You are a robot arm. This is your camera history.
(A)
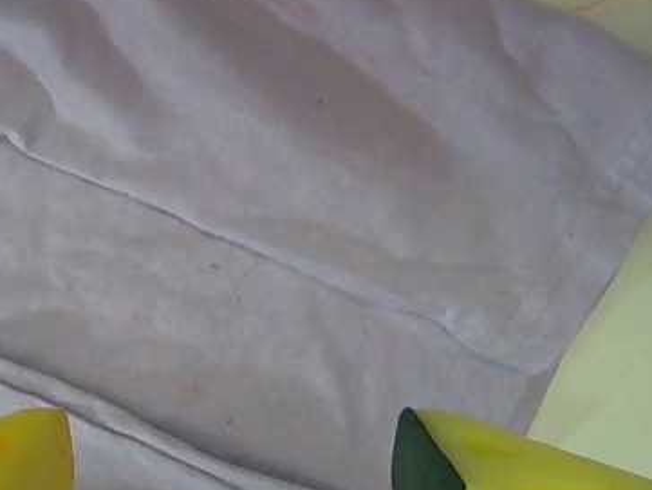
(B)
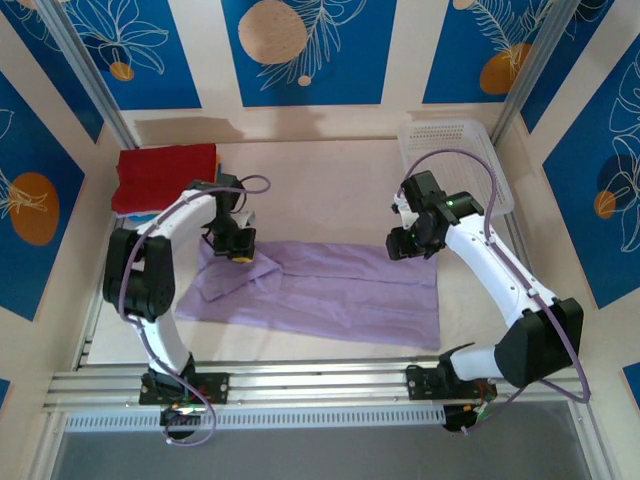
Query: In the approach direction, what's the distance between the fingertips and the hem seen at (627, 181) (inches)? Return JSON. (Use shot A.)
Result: {"result_in": 5.4}
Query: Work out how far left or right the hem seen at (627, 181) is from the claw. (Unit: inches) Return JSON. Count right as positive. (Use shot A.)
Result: {"right_in": 5.0}
